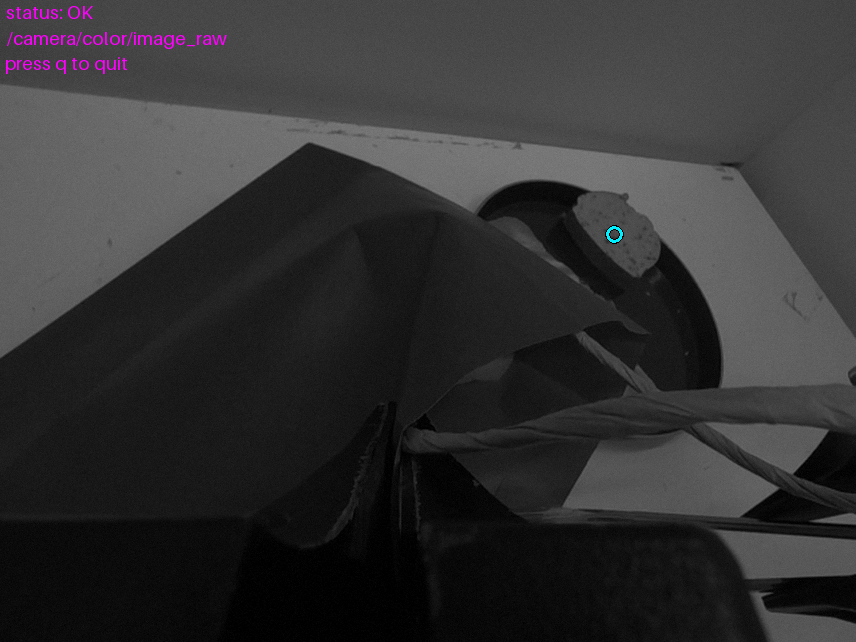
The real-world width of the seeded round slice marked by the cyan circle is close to 11.1 cm.
